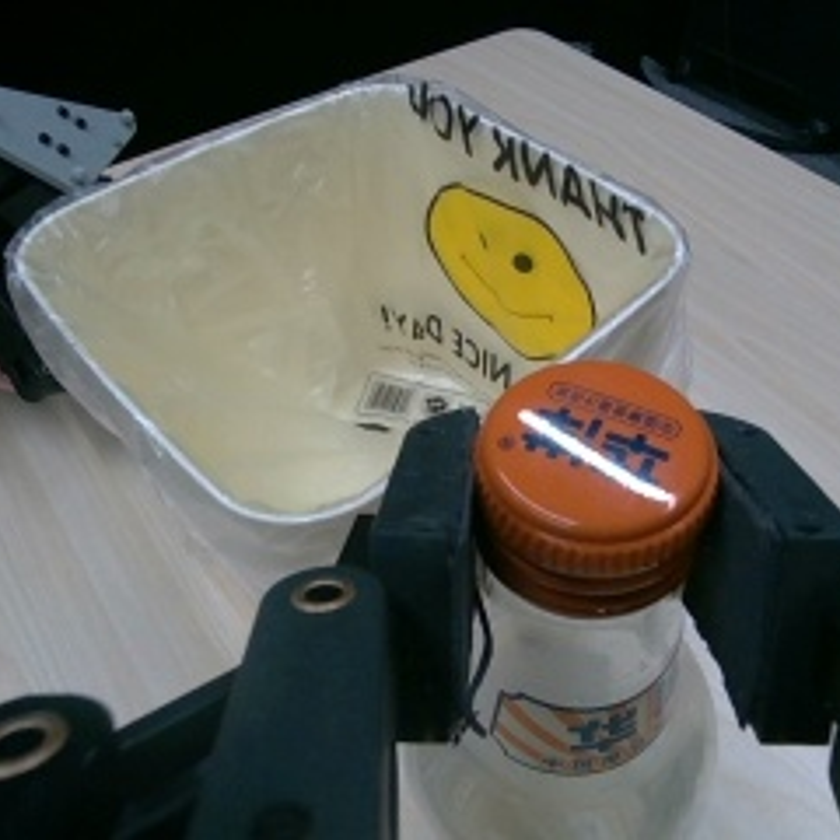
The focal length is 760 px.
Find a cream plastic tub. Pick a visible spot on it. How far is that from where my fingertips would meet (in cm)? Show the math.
Where the fingertips would meet: at (573, 463), depth ≈ 11.2 cm
Cream plastic tub: at (316, 281), depth ≈ 32.0 cm
Forward = object depth − fingertip depth = 32.0 − 11.2 = 20.8 cm
Right of the fingertips ≈ -9.1 cm
Down from the fingertips ≈ -6.4 cm
Total distance = √(forward² + right² + down²) = √(20.8² + (-9.1)² + (-6.4)²) = 23.6 cm
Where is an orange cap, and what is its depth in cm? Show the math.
Location: (593, 453)
Opposite edges: (481, 488), (715, 488)
Size in pixels = 715 − 481 = 234 px
Actual size ≈ 2.6 cm
Depth = focal length × actual size ÷ size in pixels = 760 × 2.6 ÷ 234 = 8.4 cm
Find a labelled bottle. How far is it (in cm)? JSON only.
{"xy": [589, 761], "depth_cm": 10.6}
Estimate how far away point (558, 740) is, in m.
0.102
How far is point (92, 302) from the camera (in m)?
0.245
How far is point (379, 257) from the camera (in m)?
0.335
